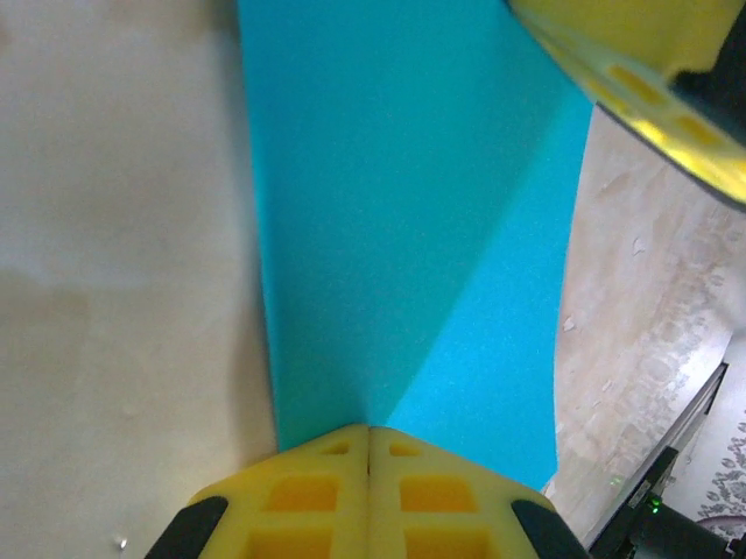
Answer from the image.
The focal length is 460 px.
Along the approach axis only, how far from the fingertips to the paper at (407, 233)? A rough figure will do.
approximately 1 centimeter
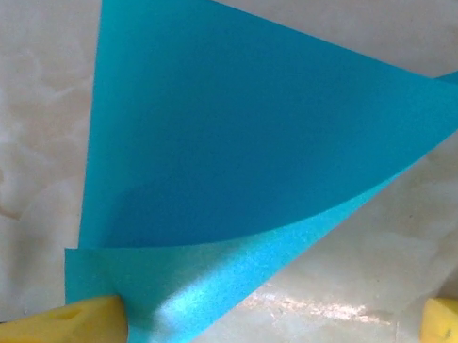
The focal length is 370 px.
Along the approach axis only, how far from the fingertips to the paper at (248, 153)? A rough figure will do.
approximately 2 centimeters
